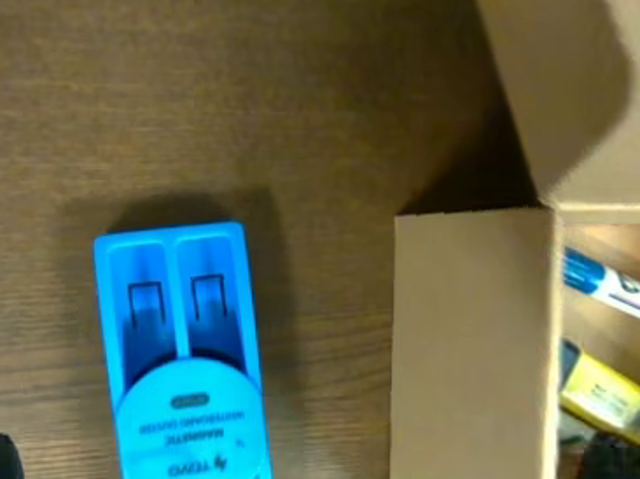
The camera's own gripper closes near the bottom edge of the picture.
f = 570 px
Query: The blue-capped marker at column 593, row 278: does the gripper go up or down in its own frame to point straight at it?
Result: down
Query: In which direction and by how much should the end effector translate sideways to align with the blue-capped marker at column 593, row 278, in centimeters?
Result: 12.3 cm right
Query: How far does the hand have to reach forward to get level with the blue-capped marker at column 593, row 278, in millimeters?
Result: 143 mm
